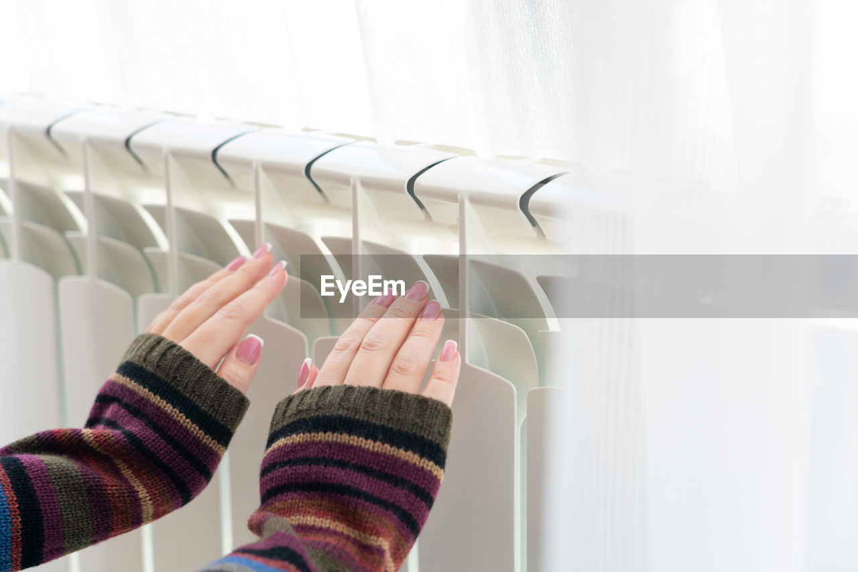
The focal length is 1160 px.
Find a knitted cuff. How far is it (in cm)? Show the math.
Position in the image: (364, 412)
Endpoints: (278, 407), (451, 418)
Apparent span = √((451 - 278)² + (418 - 407)²) = 173 px
Actual span ≈ 10.0 cm
Distance from the camera = focal length · actual span / apparent span = 1160 · 10.0 / 173 = 67.1 cm
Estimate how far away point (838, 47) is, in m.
0.575
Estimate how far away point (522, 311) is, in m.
0.704
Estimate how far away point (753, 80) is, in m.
0.583
